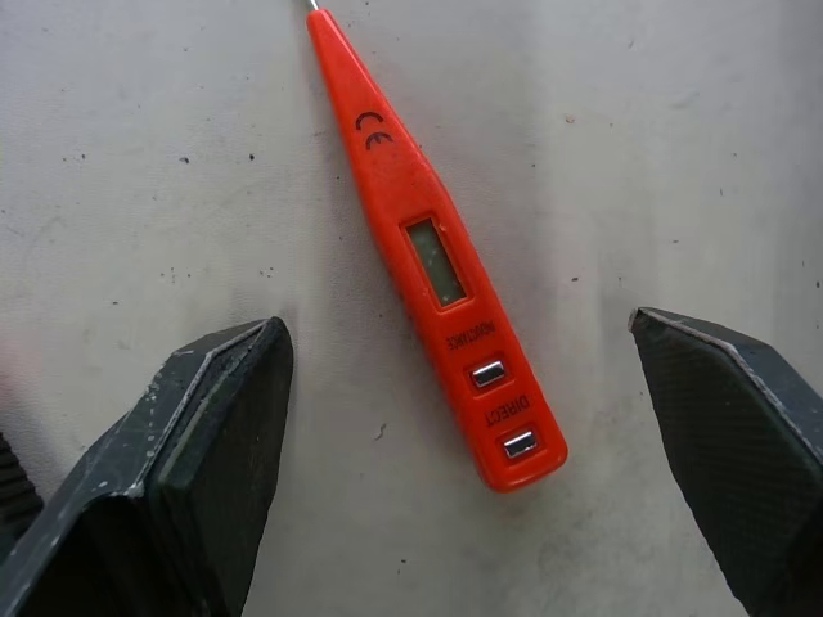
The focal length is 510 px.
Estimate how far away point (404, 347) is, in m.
0.104
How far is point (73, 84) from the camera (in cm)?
9.7
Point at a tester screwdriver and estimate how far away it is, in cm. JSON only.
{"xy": [437, 264], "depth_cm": 9.6}
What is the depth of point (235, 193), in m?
0.100
